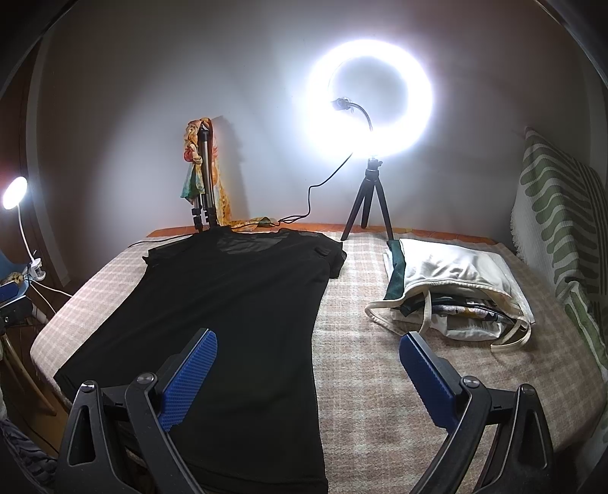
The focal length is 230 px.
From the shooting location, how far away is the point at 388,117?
0.407 m

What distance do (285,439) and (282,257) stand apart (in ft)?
1.143

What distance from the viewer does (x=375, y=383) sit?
0.226 meters

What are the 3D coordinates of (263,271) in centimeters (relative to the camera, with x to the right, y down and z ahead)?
(-7.6, 1.6, 43.1)

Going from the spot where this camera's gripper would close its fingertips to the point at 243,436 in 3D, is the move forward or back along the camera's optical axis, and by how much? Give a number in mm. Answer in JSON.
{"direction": "forward", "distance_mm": 44}

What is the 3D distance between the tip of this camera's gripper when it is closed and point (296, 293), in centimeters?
24.1

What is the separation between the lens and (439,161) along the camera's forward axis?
515 mm

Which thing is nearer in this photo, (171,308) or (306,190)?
(171,308)

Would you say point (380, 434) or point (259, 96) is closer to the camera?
point (380, 434)

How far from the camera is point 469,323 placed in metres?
0.262

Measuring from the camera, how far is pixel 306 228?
2.051 ft

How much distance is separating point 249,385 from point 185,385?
6.93 inches

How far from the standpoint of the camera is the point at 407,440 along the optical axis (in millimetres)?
161

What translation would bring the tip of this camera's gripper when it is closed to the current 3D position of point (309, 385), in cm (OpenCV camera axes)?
(0.4, 9.4, 9.5)

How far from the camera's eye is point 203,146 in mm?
533

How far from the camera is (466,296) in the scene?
284 mm

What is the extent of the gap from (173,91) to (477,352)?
94.4 centimetres

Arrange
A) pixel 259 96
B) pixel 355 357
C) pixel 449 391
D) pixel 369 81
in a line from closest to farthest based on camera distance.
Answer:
pixel 449 391 < pixel 355 357 < pixel 369 81 < pixel 259 96

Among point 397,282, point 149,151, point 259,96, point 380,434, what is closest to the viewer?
point 380,434

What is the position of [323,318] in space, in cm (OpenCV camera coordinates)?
(2.7, 7.9, 32.6)

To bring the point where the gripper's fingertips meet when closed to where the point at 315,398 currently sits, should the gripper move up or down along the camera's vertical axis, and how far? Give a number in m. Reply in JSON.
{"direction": "down", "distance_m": 0.102}

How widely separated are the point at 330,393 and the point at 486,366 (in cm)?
21.1

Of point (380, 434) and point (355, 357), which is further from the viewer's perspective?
point (355, 357)

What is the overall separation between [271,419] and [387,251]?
36.9 cm

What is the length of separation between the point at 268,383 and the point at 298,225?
18.67 inches

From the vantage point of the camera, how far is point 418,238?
0.554m

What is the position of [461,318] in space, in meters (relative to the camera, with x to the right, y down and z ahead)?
(0.221, 0.078, 0.268)
